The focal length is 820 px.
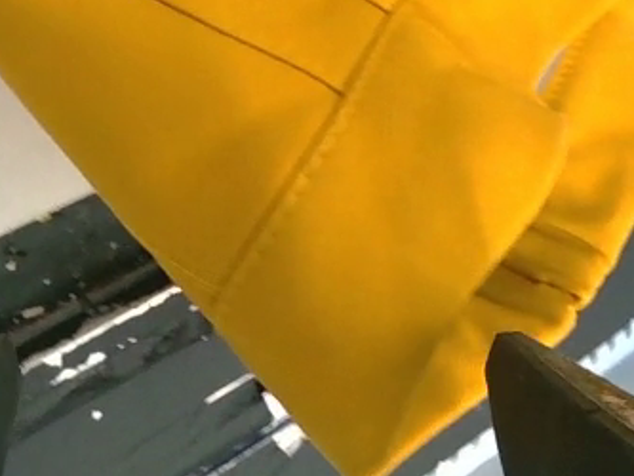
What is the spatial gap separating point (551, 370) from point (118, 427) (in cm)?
14.3

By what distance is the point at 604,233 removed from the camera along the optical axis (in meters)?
0.23

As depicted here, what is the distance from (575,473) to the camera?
0.11 meters

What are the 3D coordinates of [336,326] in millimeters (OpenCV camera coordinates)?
(3, 17, 160)

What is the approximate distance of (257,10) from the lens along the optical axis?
0.542ft

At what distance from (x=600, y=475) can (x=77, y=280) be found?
152mm

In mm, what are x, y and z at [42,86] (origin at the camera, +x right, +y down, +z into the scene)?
(-51, -28, 150)

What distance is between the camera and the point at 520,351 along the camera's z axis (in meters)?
0.13

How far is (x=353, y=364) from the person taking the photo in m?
0.16

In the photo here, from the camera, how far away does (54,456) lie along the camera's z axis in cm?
21.9

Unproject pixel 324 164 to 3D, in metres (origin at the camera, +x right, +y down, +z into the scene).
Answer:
(0.001, -0.014, 0.162)

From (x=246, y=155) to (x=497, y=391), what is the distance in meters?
0.06

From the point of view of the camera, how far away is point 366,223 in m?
0.16

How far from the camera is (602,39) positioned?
227 millimetres

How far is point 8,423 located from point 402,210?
0.08 m

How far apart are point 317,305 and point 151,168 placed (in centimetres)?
4.1

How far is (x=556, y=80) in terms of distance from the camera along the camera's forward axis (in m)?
0.22
